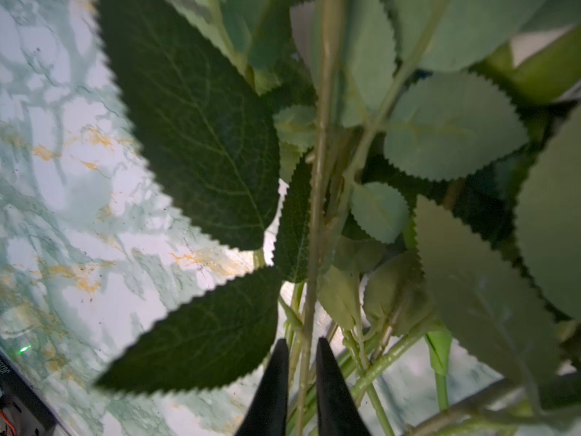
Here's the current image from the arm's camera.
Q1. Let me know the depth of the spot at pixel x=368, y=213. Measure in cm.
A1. Roughly 8.6 centimeters from the viewpoint.

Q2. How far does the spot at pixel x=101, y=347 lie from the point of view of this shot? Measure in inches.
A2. 8.7 inches, roughly.

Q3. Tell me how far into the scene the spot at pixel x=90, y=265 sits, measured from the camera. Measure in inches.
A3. The spot at pixel x=90, y=265 sits about 8.1 inches away.

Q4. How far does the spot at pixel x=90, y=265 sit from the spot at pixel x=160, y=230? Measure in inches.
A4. That's roughly 3.3 inches.

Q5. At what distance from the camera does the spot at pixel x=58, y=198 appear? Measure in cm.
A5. About 20.4 centimeters.

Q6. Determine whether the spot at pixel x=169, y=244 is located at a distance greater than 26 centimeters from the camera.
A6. no

